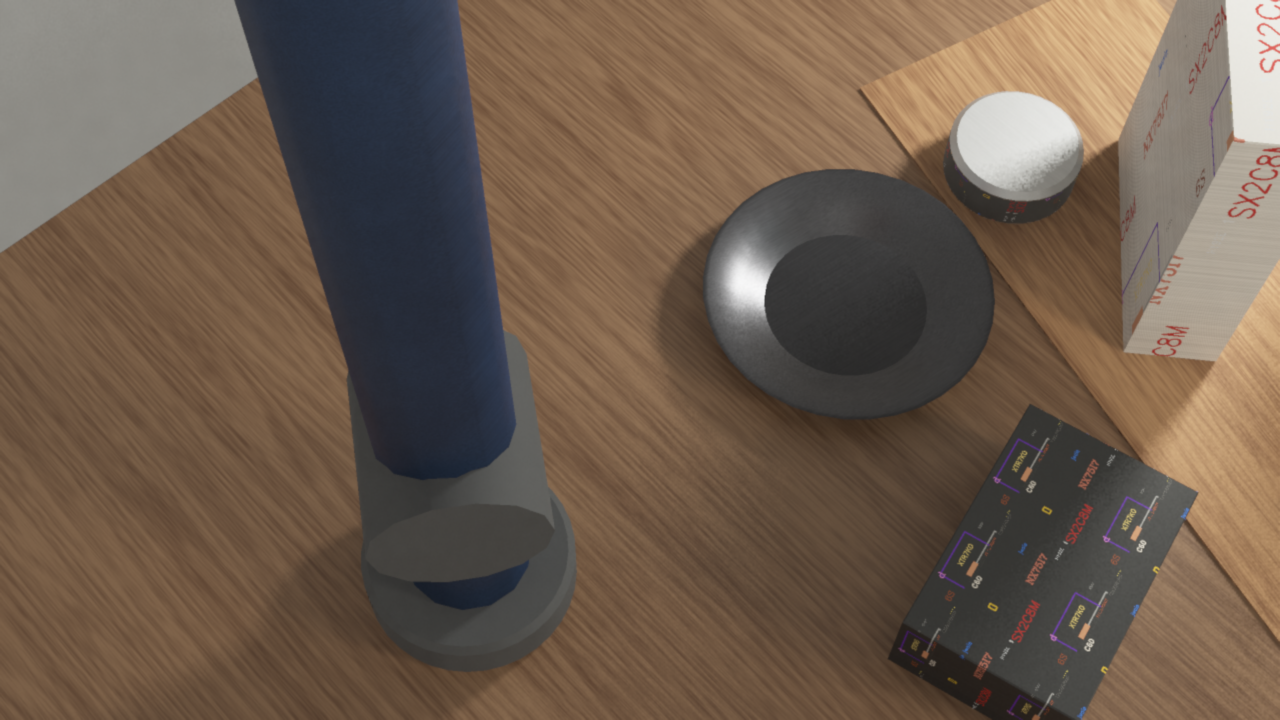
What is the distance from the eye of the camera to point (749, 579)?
101.5cm

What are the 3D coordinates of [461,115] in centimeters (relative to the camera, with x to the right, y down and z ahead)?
(-6.2, -8.5, 61.0)

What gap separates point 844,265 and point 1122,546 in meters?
0.258

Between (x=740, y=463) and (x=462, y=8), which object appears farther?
(x=462, y=8)

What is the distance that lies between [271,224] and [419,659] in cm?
31.2

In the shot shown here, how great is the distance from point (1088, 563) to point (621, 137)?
41.7cm

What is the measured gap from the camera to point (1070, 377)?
1080 mm

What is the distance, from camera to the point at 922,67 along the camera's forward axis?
1.189 meters

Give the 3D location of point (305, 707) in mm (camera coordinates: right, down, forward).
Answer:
(-185, 192, 976)

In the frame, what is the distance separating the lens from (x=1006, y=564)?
37.60 inches

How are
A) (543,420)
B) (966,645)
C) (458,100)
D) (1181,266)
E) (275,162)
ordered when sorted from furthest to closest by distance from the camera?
(275,162) > (543,420) > (1181,266) > (966,645) > (458,100)

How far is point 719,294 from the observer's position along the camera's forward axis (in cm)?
108.5

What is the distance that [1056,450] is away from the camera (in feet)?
3.242

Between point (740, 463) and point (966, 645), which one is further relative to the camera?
point (740, 463)

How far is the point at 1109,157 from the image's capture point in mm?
1156

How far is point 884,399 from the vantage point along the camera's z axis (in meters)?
1.053

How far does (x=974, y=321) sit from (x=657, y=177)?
226 millimetres
